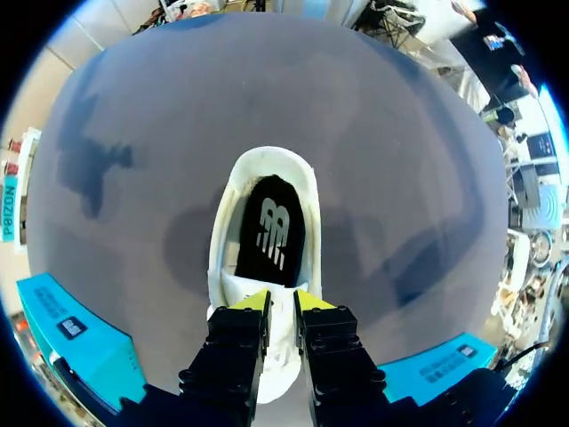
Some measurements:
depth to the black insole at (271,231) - 0.163 metres
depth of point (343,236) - 0.213 metres
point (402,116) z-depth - 0.225 metres
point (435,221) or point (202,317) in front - point (202,317)
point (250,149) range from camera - 0.204 metres
